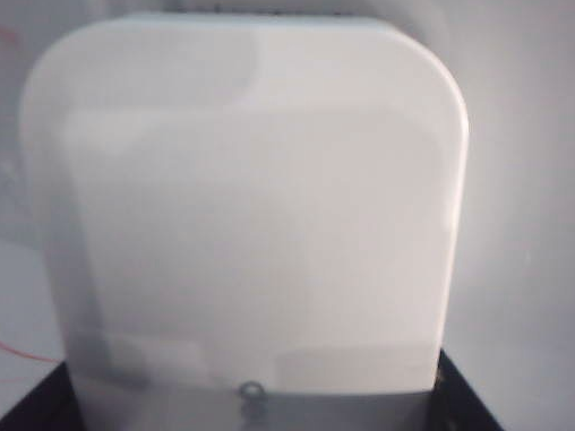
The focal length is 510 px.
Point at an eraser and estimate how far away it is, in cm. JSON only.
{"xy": [248, 204], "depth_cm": 7.7}
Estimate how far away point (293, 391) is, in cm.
8.6
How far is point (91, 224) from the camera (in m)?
0.077
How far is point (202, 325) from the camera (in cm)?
8.2
